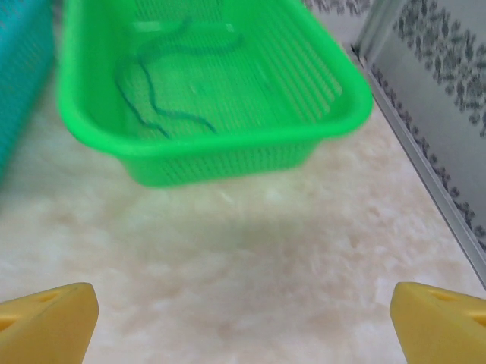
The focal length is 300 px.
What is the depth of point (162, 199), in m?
0.290
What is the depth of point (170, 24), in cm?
46.4
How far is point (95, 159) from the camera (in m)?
0.307
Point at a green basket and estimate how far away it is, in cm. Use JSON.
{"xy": [193, 90], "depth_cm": 38.9}
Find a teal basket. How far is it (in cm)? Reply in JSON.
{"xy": [26, 19], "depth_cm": 26.4}
